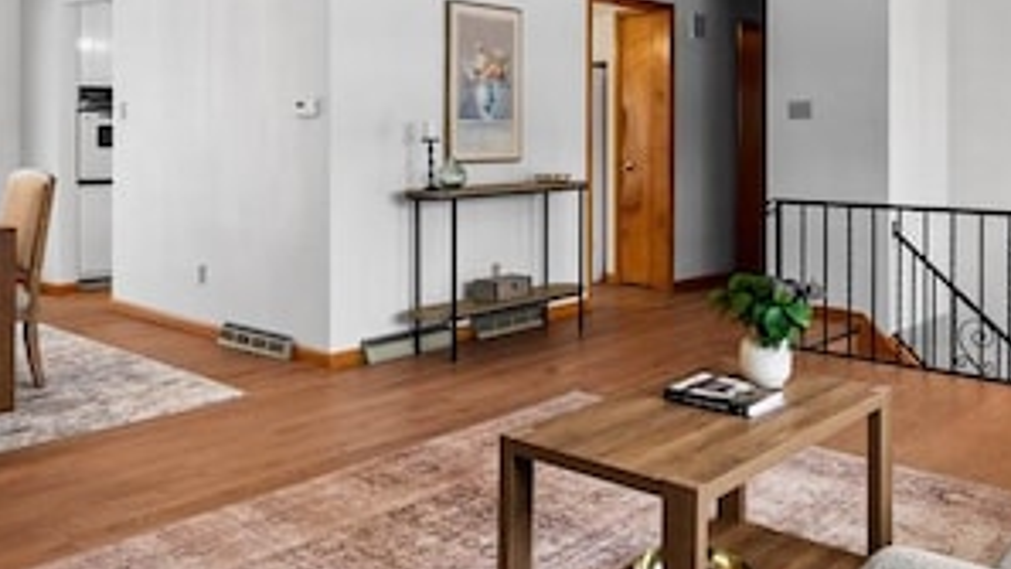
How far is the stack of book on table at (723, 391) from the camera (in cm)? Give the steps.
Endpoints: (669, 383), (782, 404)
Physical span ≈ 29.1 cm
Span in the image = √((782 − 669)² + (404 − 383)²) = 115 px
Focal length ≈ 1020 px
Distance = focal length × physical span / span in the image = 1020 × 29.1 / 115 = 258.1 cm
